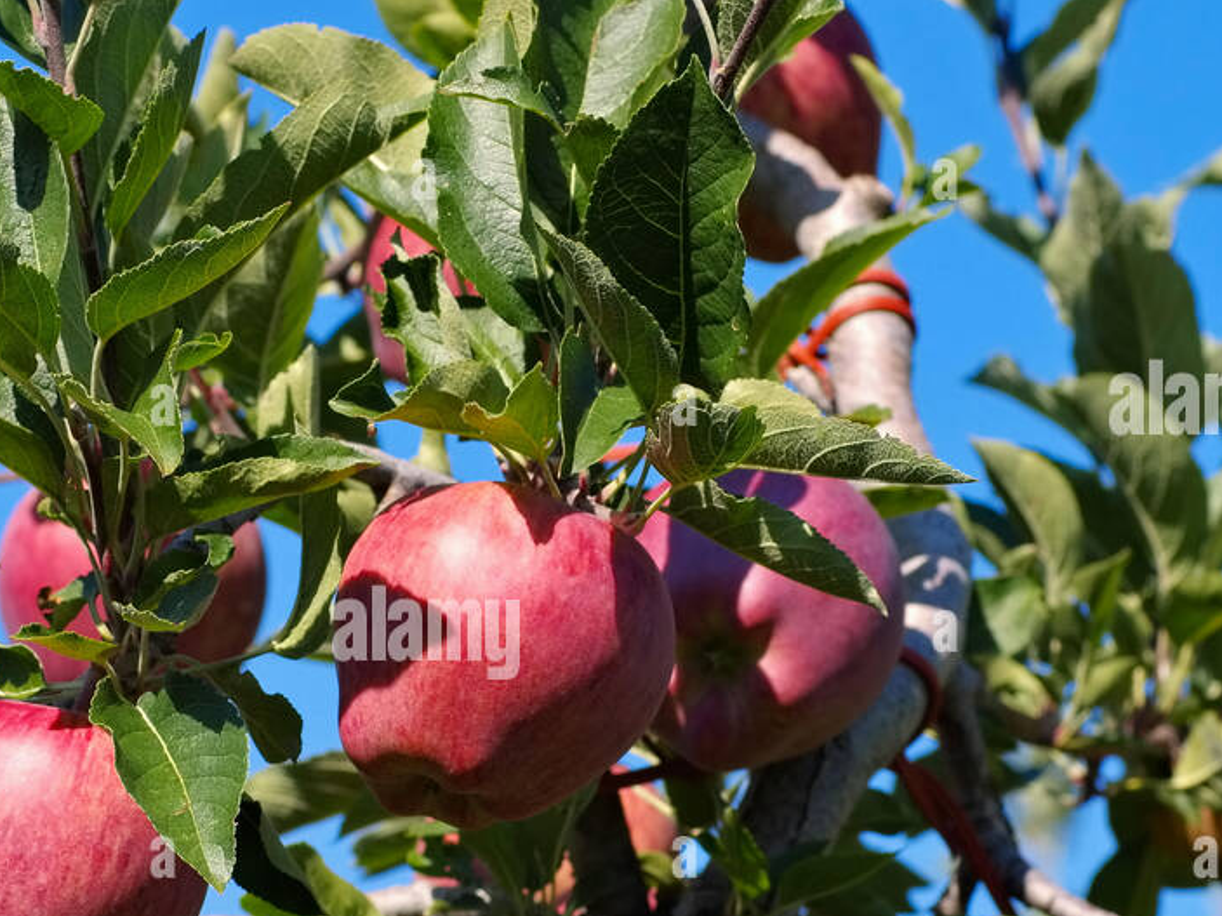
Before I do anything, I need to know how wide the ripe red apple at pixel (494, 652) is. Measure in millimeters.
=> 74 millimeters
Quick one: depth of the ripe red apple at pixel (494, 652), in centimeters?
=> 66.6 centimeters
